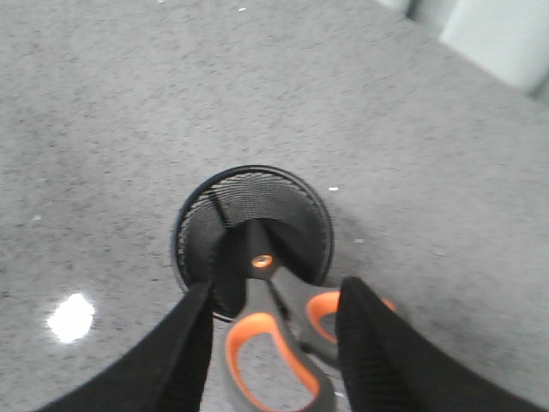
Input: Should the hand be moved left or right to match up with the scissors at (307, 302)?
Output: right
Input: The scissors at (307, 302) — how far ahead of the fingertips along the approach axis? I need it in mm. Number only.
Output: 62
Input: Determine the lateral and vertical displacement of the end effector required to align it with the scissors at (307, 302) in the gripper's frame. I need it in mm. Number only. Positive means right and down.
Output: (14, 40)
